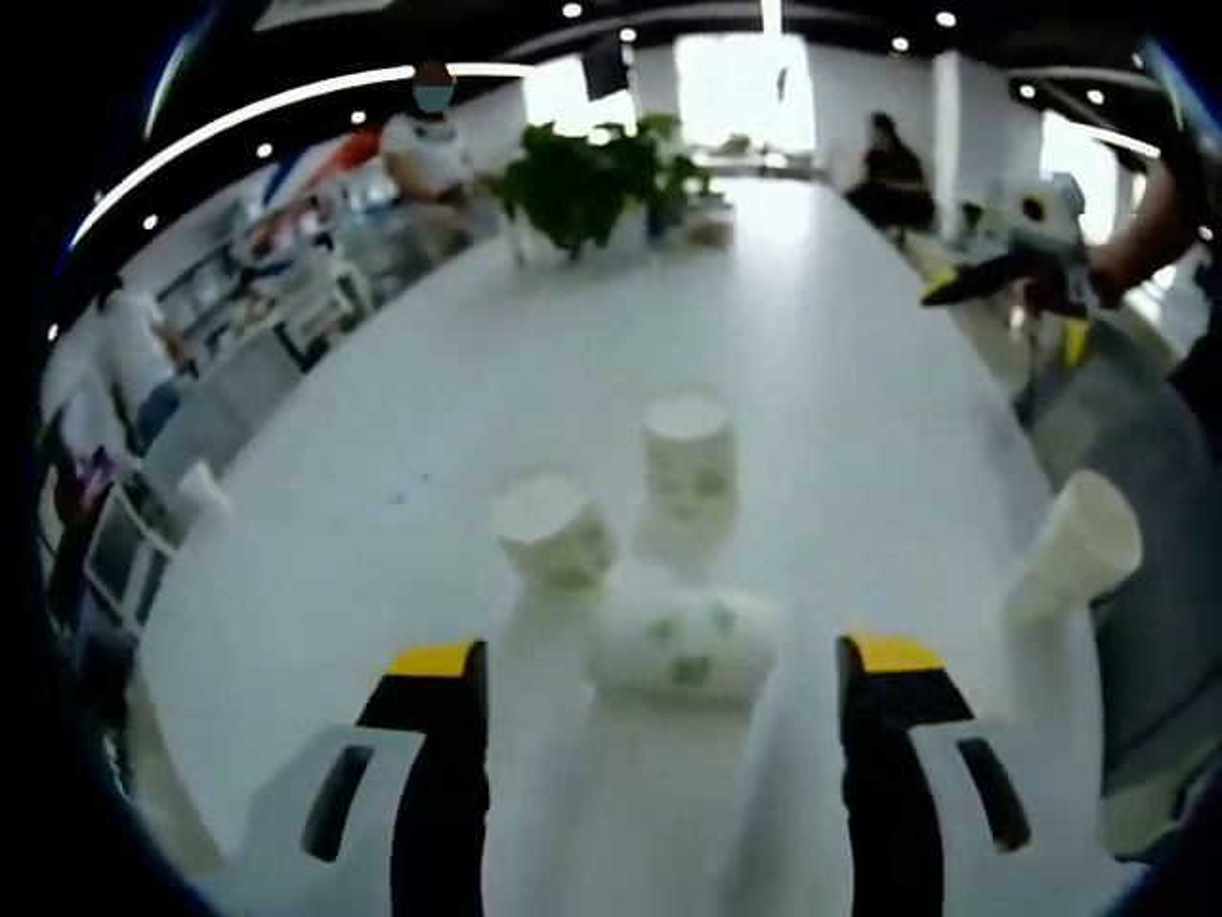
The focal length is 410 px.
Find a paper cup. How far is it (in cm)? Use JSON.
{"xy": [554, 533], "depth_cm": 18.5}
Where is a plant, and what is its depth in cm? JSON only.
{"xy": [569, 186], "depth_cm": 52.7}
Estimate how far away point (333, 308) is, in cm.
181.1
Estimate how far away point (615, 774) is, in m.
0.172
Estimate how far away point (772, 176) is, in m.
2.388
